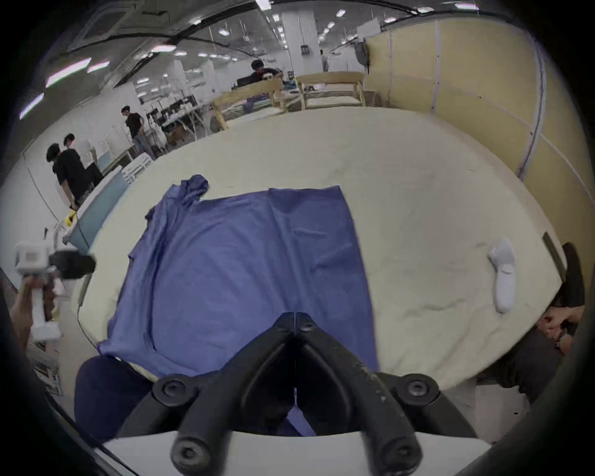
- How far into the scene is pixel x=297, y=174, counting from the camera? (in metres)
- Roughly 0.401 metres from the viewpoint.
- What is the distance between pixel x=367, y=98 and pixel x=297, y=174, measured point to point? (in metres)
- They're about 1.873 metres apart.
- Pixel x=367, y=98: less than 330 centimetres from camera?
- Yes.
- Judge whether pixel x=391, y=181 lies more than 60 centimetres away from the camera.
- No.
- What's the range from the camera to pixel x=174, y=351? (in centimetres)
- Close to 19.2 centimetres.
